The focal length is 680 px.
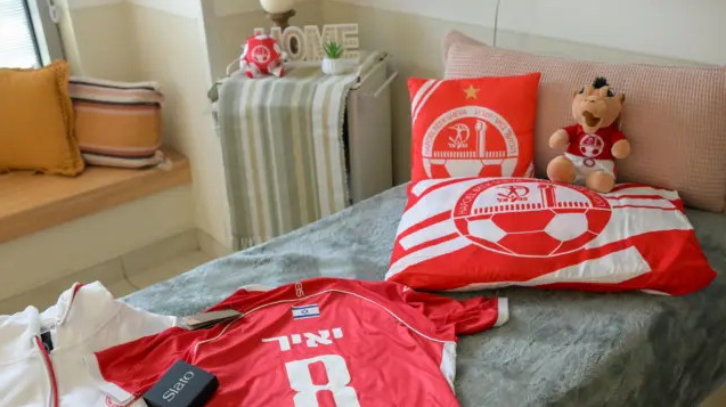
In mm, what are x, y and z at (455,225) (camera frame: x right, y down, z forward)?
(208, 49, 1527)

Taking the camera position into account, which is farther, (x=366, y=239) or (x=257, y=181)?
(x=257, y=181)

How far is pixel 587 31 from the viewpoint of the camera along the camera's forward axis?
1925 millimetres

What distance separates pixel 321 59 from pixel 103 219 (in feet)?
3.54

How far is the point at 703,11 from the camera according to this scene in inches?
66.7

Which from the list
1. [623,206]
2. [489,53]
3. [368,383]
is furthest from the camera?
[489,53]

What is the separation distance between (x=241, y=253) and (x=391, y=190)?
51cm

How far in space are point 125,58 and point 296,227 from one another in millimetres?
1174

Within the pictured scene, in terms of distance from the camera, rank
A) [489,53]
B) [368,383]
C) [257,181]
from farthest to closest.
1. [257,181]
2. [489,53]
3. [368,383]

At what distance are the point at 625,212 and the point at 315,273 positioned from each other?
0.71 meters

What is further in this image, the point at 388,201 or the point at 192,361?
the point at 388,201

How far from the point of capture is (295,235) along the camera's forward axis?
179 centimetres

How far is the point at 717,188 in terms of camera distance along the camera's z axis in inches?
64.2

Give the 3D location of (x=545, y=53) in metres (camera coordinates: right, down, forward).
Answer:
(0.55, -0.45, 2.04)

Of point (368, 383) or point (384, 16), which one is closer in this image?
point (368, 383)

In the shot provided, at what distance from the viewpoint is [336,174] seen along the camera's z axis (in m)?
2.18

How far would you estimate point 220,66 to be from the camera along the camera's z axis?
2.44m

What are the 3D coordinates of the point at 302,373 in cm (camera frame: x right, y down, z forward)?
(-11, 31, 125)

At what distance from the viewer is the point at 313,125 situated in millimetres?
2137

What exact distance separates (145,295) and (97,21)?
161 centimetres

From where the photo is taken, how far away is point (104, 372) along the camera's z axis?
1.26 meters

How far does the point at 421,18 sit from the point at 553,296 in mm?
1214

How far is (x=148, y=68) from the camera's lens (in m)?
2.82
